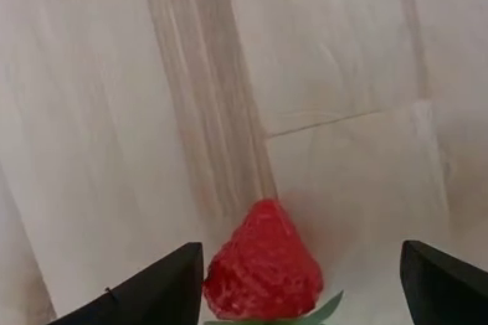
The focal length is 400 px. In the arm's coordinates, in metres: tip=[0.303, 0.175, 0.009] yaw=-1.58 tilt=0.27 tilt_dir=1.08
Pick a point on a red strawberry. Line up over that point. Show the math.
Red strawberry: at (265, 284)
Going straight down, the gripper lands at: (301, 257)
Offset right in the picture ~ -0.007 m
Offset up in the picture ~ -0.003 m
Picture right, in the arm's axes = (cos(yaw), sin(yaw)) = (cos(-1.58), sin(-1.58)) = (-0.009, -1.000)
Picture up, in the arm's axes = (-sin(yaw), cos(yaw)) = (1.000, -0.009)
Move = offset right * picture right + offset up * picture up = -0.007 * (-0.009, -1.000) + (-0.003) * (1.000, -0.009) = (-0.003, 0.007) m
Target = tip + move = (0.303, 0.175) + (-0.003, 0.007) = (0.300, 0.182) m
Length of the move = sqrt((-0.003)**2 + 0.007**2) = 0.008 m
Already lined up (within 0.02 m)? 0.008 < 0.02, so yes
